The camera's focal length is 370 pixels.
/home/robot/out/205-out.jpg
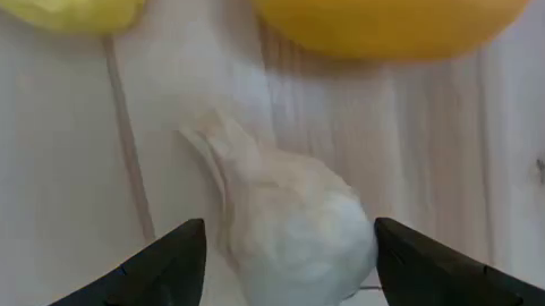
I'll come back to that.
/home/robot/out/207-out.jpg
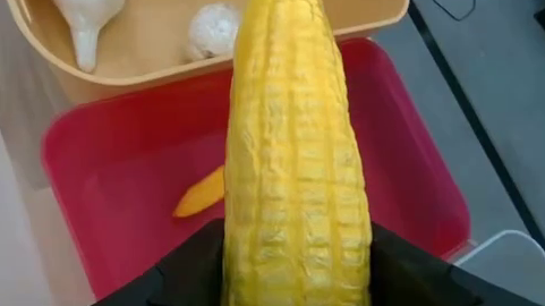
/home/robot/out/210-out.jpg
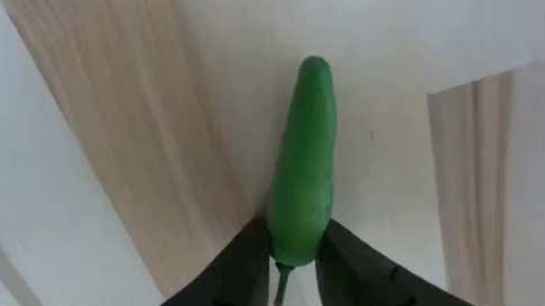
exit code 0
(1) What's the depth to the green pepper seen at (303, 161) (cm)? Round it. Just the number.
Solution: 9
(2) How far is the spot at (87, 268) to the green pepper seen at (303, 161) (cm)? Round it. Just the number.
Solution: 7
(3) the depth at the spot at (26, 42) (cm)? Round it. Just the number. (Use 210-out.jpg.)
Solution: 8
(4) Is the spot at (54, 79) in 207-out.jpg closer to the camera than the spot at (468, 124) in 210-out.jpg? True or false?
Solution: false
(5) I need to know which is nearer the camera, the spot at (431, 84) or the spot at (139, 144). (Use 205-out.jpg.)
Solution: spot at (139, 144)
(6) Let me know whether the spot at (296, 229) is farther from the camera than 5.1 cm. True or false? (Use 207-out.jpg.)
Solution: true
